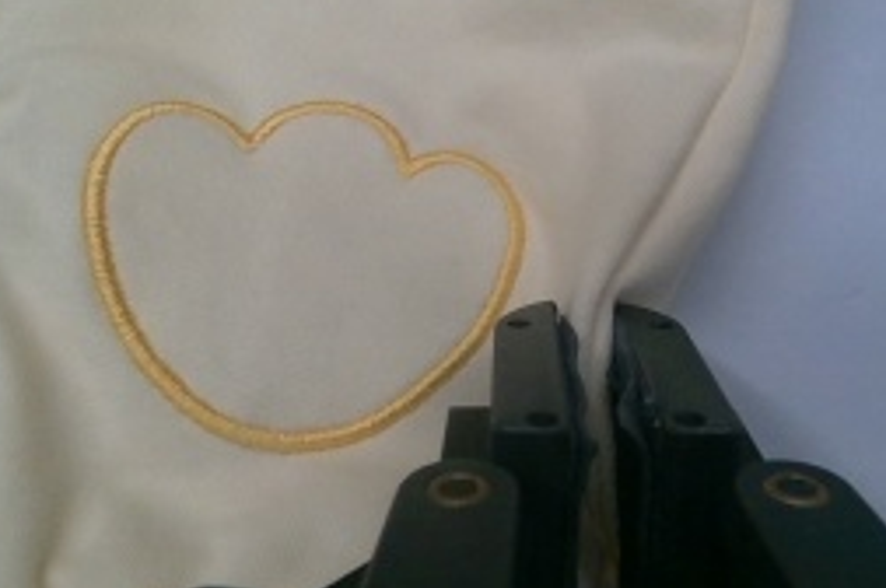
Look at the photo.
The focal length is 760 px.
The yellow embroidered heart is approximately 5.5 cm in width.
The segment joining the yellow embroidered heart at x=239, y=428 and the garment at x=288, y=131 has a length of 4.3 cm.
